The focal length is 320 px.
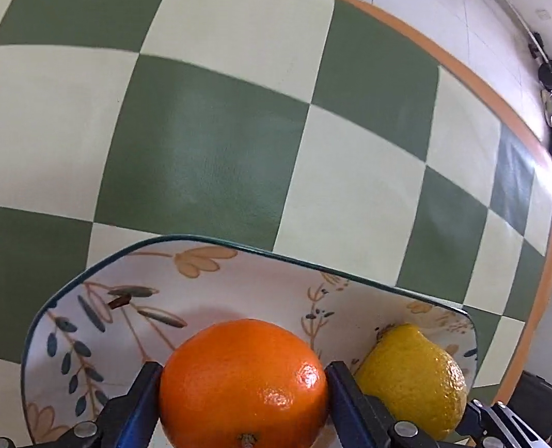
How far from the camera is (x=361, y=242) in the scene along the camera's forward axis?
158mm

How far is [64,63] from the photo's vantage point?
0.100 metres

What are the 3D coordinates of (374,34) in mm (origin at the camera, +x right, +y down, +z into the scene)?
(57, -108, 149)

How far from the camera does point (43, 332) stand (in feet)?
0.278

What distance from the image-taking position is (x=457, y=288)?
193 mm

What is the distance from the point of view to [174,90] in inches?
4.67

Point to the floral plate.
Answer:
(75, 336)

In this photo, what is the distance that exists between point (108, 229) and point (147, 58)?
7.4cm

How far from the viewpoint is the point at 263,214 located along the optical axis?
0.138 meters

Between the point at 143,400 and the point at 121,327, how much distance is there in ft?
0.137

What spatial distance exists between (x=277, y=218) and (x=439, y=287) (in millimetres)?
122

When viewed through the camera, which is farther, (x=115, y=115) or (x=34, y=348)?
(x=115, y=115)

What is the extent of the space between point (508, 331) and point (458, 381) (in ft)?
0.620

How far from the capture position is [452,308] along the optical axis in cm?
15.4

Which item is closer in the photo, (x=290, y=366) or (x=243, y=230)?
(x=290, y=366)

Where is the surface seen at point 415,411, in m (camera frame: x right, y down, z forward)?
(0.065, 0.079, 0.112)

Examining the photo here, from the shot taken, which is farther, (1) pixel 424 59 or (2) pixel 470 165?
(2) pixel 470 165

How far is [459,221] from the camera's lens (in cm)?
18.5
